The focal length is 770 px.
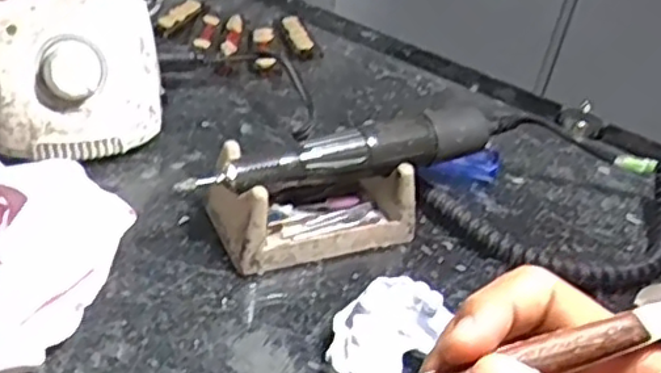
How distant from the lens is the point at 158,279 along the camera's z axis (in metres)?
0.371

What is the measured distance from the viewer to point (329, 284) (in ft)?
1.272

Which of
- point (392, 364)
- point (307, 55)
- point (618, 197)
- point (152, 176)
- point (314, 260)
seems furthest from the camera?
point (307, 55)

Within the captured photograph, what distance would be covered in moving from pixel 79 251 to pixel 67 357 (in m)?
0.057

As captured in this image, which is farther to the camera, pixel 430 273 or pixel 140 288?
pixel 430 273

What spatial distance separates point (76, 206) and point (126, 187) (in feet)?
0.191

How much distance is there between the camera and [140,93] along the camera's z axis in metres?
0.431

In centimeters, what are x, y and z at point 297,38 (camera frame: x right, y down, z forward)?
(-2.5, -10.9, 57.7)

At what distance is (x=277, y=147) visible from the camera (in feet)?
1.580

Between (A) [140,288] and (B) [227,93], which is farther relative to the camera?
(B) [227,93]

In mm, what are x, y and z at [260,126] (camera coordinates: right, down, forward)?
(-45, -38, 492)

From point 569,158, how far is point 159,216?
0.266 metres

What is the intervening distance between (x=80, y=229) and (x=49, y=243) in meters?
0.018

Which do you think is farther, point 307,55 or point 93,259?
point 307,55

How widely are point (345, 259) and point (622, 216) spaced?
6.90 inches

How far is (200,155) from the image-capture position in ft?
1.487

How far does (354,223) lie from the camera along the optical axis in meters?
0.407

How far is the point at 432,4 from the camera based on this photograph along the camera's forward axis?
102.8cm

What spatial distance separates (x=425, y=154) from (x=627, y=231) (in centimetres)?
13.7

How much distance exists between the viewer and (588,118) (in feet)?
1.774

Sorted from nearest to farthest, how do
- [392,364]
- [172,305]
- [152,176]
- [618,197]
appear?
[392,364]
[172,305]
[152,176]
[618,197]

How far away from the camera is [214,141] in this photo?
472mm

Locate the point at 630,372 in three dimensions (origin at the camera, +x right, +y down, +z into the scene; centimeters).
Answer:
(8.0, 5.0, 21.1)
